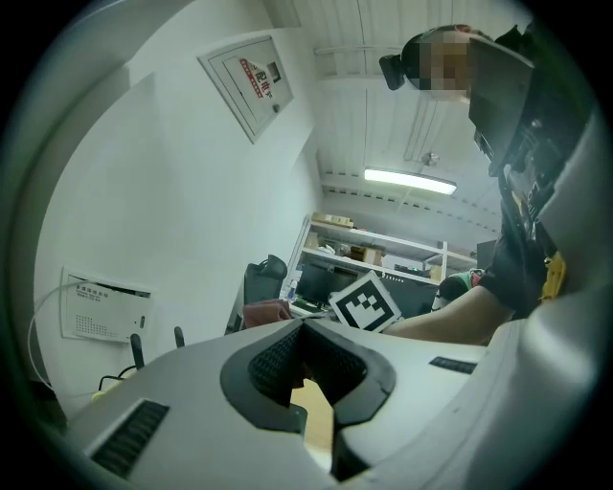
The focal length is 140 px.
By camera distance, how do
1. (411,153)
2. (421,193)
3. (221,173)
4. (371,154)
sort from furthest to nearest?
1. (421,193)
2. (371,154)
3. (411,153)
4. (221,173)

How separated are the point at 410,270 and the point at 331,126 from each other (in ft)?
7.739

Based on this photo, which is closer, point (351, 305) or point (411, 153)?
point (351, 305)

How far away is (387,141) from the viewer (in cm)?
145.9

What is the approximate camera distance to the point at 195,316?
546mm

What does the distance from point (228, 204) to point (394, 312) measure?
2.324ft

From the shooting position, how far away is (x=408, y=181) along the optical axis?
1.445 meters

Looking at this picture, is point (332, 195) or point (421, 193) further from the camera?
point (332, 195)

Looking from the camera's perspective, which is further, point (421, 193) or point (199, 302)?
point (421, 193)

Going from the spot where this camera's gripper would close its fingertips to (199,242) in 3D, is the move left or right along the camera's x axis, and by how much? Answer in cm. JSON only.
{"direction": "left", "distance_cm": 44.3}

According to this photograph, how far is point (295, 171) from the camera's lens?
1520 millimetres

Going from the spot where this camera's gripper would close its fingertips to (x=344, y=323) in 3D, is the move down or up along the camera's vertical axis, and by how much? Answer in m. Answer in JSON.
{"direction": "down", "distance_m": 0.038}

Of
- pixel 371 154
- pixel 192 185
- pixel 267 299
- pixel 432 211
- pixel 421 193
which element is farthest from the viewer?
pixel 432 211

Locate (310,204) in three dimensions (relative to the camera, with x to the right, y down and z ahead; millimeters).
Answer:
(99, -632, 2231)

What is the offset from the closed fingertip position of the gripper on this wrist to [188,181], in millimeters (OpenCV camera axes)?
(-426, -280, 303)

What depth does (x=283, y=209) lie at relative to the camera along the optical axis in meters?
1.482

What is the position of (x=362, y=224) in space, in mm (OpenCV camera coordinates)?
(1175, -402, 2795)

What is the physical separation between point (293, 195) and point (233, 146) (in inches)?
43.75

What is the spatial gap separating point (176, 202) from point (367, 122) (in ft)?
6.549

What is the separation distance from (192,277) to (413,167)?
8.612ft

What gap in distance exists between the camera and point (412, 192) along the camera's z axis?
2.029 metres

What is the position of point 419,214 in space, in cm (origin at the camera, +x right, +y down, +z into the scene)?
(215.2, -55.4, 227.6)

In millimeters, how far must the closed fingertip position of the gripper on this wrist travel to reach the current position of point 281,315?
122

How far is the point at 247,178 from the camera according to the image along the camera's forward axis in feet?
2.222

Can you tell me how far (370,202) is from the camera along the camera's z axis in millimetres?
2593

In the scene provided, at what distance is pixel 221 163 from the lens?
515mm

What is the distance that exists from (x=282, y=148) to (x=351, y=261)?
1.455 m
